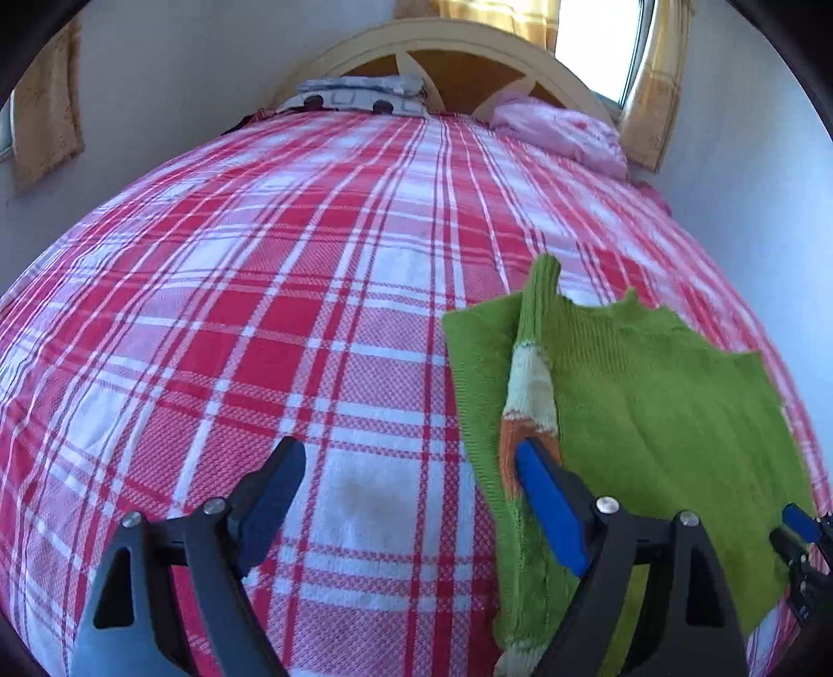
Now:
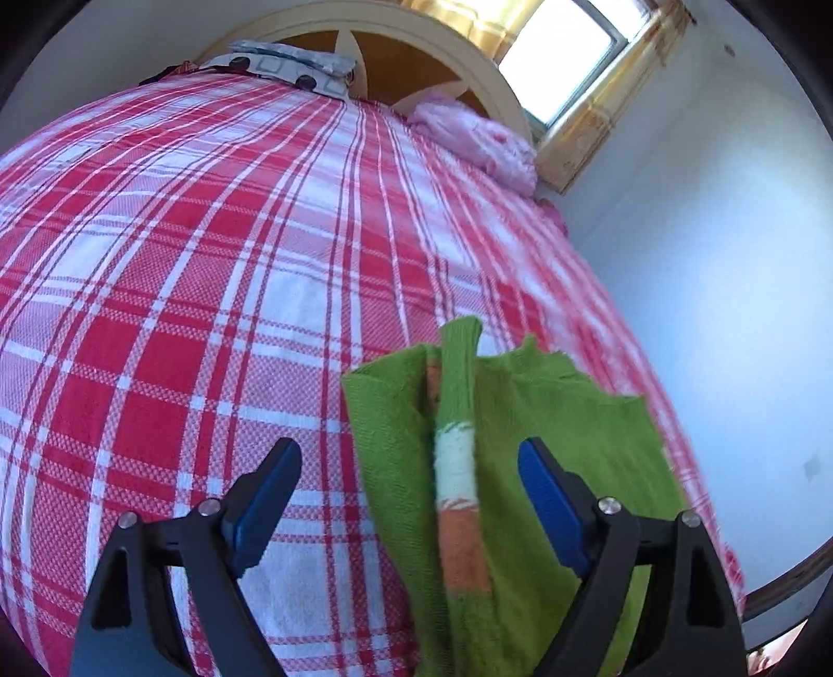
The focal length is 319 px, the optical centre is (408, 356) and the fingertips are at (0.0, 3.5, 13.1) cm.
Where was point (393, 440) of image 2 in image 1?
[483, 361]
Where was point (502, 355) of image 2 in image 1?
[604, 307]
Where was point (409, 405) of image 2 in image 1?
[501, 335]
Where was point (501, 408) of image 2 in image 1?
[604, 349]
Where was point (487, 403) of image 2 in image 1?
[590, 344]
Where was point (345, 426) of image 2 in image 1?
[447, 360]
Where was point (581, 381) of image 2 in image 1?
[691, 334]
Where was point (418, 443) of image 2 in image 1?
[505, 365]
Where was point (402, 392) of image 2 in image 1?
[494, 325]
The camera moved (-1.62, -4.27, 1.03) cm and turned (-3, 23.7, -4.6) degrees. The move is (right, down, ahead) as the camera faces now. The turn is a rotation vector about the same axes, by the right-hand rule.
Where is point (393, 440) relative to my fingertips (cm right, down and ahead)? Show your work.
Same point in image 1: (483, 361)
Lens distortion: small
Without the rotation = (483, 361) rotated by (3, -23.7, 4.6) degrees = (349, 345)
Parallax in y = 345 - 440 = -95 px
Pixels from centre = 345 - 356 = -11 px
Depth = (focal length * move down - pixels from centre * move ahead) / parallax = (319 * (-4.27) - (-11) * 1.03) / (-95) = (-1362.13 - (-11.33)) / (-95) = -1350.8 / (-95) = 14.2 cm
Right of the camera: about -0.7 cm
Down from the camera: about 3.9 cm
Offset = (right, down, depth) - fingertips = (-0.7, 3.9, 14.2) - (0.0, 3.5, 13.1) = (-0.7, 0.4, 1.1) cm
Between the fingers? maybe
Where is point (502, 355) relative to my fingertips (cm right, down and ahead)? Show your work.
Same point in image 1: (604, 307)
Lens distortion: too large to triangulate
Depth: about 24.9 cm
Right of the camera: about 7.6 cm
Down from the camera: about 0.0 cm
Offset = (right, down, depth) - fingertips = (7.6, 0.0, 24.9) - (0.0, 3.5, 13.1) = (7.6, -3.5, 11.8) cm
Between the fingers? no
